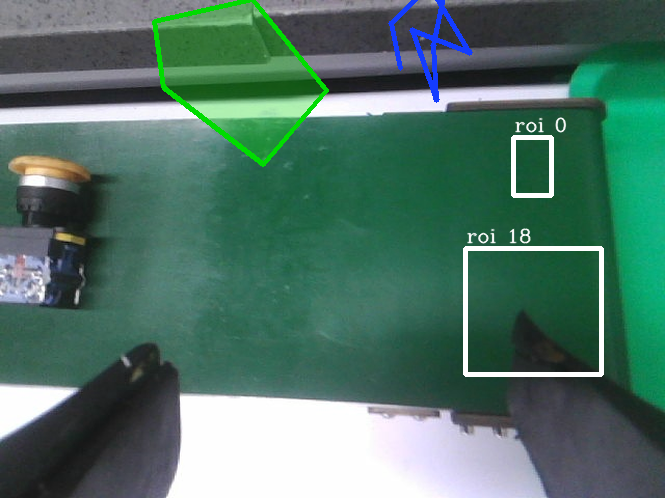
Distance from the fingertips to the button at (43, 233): 201 millimeters.
